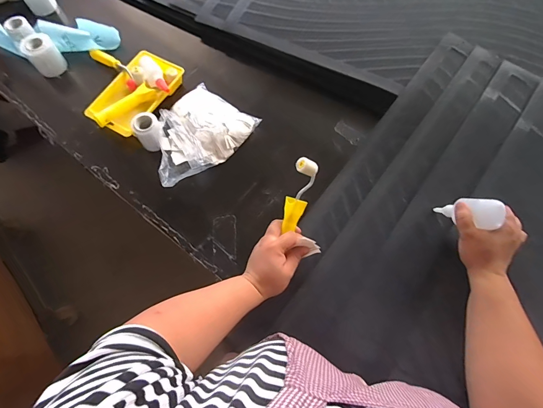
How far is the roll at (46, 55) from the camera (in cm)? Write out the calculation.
Edge pixels: (28, 35), (59, 76)
Actual size: about 11.8 cm
Size in pixels = sqrt((59 - 28)^2 + (76 - 35)^2) = 51 px
Focal length: about 310 px
Depth = focal length * actual size / size in pixels = 310 * 11.8 / 51 = 71.7 cm
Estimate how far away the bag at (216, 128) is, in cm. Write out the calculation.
Edge pixels: (161, 186), (261, 120)
Actual size: about 24.6 cm
Size in pixels = sqrt((261 - 161)^2 + (186 - 120)^2) = 120 px
Depth = focal length * actual size / size in pixels = 310 * 24.6 / 120 = 63.5 cm
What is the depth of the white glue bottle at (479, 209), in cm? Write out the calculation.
Edge pixels: (432, 211), (506, 214)
Actual size: about 12.4 cm
Size in pixels = sqrt((506 - 432)^2 + (214 - 211)^2) = 74 px
Depth = focal length * actual size / size in pixels = 310 * 12.4 / 74 = 51.9 cm
